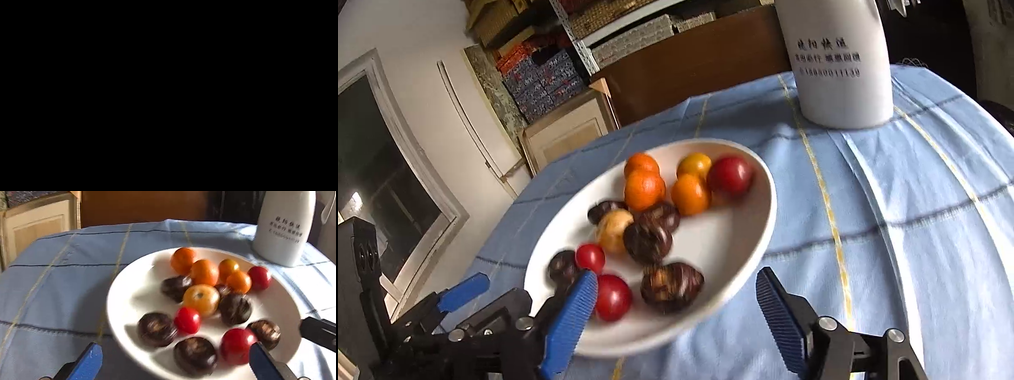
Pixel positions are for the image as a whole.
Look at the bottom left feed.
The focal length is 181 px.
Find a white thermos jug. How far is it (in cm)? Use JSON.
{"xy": [284, 210], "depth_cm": 31.3}
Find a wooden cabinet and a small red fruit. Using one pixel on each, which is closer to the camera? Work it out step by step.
Wooden cabinet: at (37, 224), depth: about 81.2 cm
Small red fruit: at (187, 320), depth: about 19.1 cm
Comparison: 19.1 < 81.2
Closer to the camera: small red fruit
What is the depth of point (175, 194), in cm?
97.9
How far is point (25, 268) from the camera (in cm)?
29.9
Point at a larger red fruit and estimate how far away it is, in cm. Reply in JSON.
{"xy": [259, 277], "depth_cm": 25.5}
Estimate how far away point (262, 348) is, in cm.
9.5
